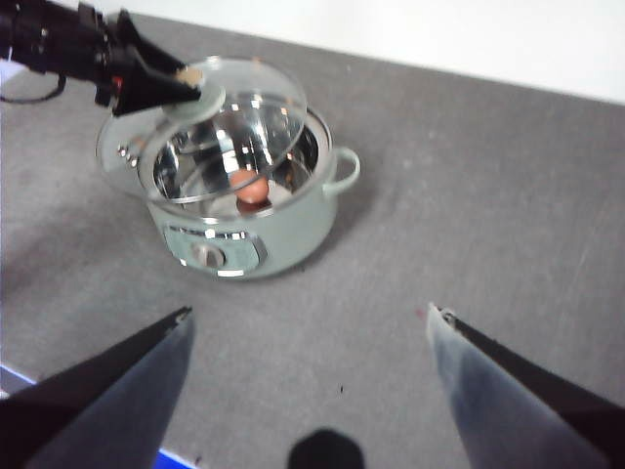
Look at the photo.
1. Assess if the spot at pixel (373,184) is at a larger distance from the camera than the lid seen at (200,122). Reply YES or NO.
YES
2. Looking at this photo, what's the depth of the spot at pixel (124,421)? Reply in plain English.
From where the picture was taken, the spot at pixel (124,421) is about 0.089 meters away.
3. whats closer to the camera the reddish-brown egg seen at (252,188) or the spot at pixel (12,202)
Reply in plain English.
Comparing how far the reddish-brown egg seen at (252,188) and the spot at pixel (12,202) are from the camera, the nearer is the reddish-brown egg seen at (252,188).
